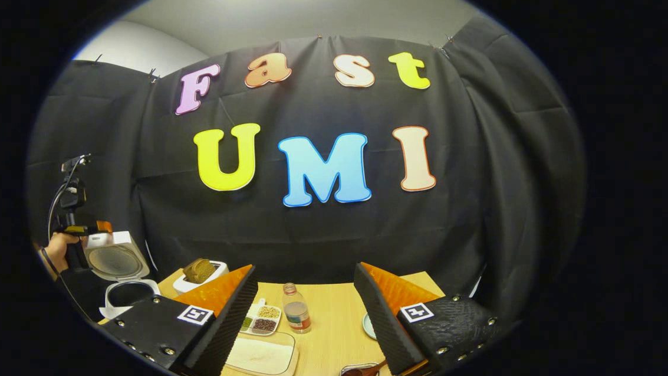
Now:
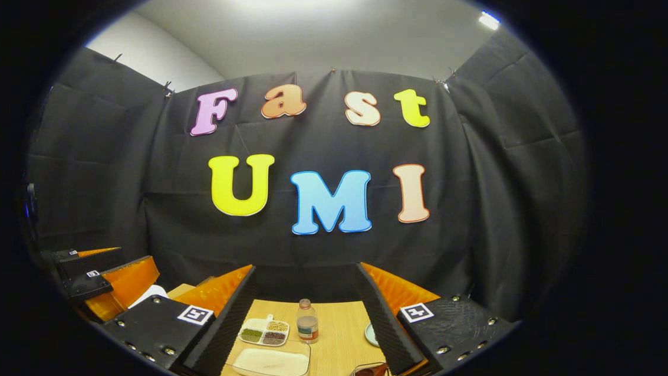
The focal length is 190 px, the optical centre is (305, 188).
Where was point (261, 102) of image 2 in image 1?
[244, 73]
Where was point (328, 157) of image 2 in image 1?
[318, 121]
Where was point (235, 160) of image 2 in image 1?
[220, 133]
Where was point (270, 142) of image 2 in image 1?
[255, 111]
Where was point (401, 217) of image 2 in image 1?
[405, 185]
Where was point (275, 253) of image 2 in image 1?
[267, 229]
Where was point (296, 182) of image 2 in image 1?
[285, 149]
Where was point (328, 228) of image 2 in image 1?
[323, 198]
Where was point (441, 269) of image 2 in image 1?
[450, 246]
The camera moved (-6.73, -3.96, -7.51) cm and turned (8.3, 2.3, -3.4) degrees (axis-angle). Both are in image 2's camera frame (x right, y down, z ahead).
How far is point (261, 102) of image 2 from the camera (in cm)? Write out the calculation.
Same point in image 1: (244, 73)
Lens distortion: too large to triangulate
Depth by eye ~ 96.0 cm
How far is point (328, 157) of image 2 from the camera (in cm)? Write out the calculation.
Same point in image 1: (318, 121)
Lens distortion: too large to triangulate
Depth by eye ~ 88.0 cm
